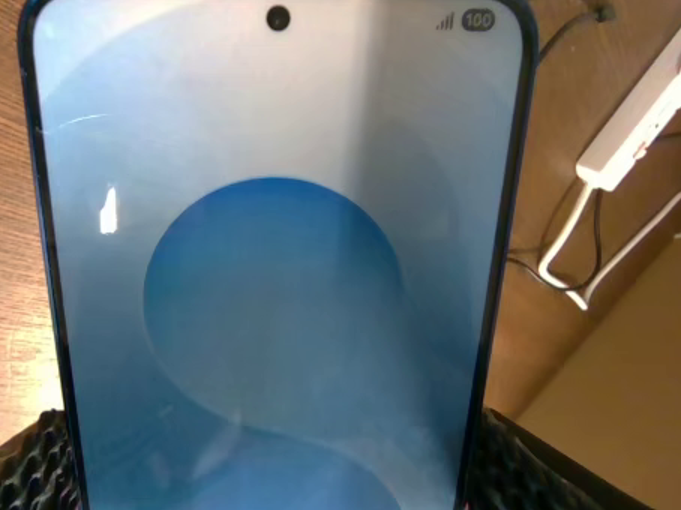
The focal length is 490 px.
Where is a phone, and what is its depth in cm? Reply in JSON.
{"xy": [278, 134], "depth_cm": 7.9}
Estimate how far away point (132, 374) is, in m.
0.089
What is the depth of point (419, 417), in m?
0.092
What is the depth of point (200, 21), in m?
0.073
